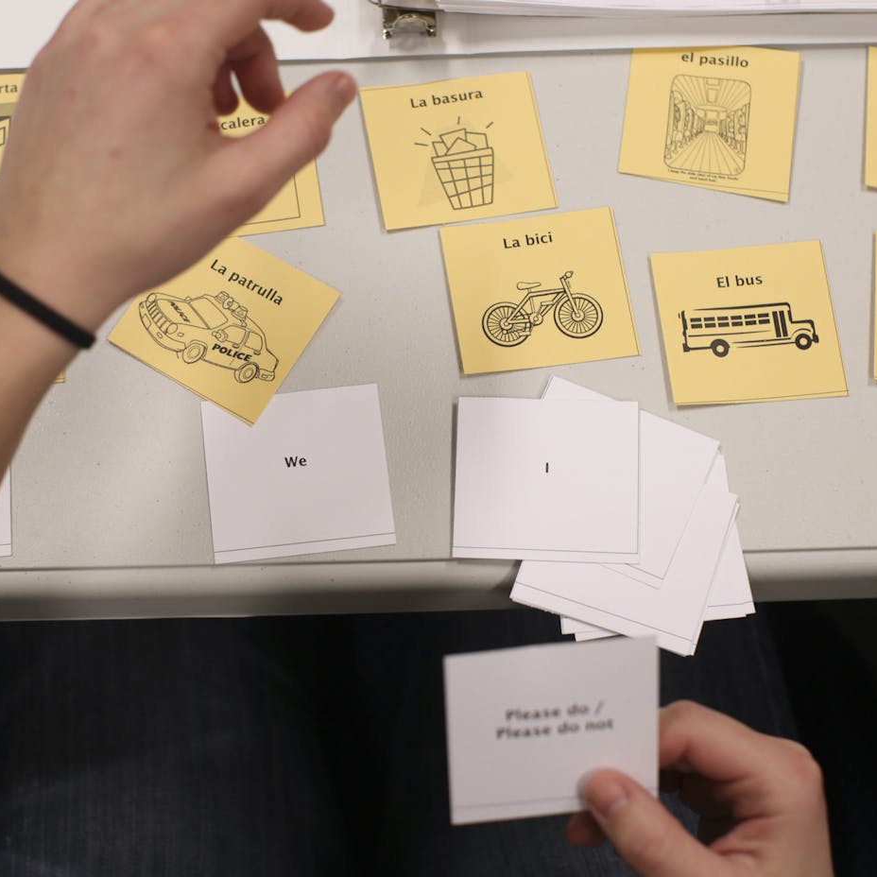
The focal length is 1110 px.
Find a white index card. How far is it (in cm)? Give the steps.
Location: (548, 725)
Opposite edges: (448, 763), (656, 682)
Span in pixels = √((656 − 448)² + (763 − 682)²) = 223 px
True span ≈ 7.0 cm
Distance = focal length × true span / span in pixels = 1110 × 7.0 / 223 = 34.8 cm
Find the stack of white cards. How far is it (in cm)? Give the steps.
Location: (600, 512)
Opposite edges: (457, 426), (754, 607)
Span in pixels = √((754 − 457)² + (607 − 426)²) = 348 px
True span ≈ 13.8 cm
Distance = focal length × true span / span in pixels = 1110 × 13.8 / 348 = 44.0 cm
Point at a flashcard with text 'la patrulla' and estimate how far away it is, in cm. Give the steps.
Location: (228, 327)
Opposite edges: (120, 349), (338, 298)
Span in pixels = √((338 − 120)² + (349 − 298)²) = 224 px
True span ≈ 9.4 cm
Distance = focal length × true span / span in pixels = 1110 × 9.4 / 224 = 46.6 cm
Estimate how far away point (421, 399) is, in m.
0.457
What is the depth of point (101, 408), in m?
0.460
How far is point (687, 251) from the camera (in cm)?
47.3
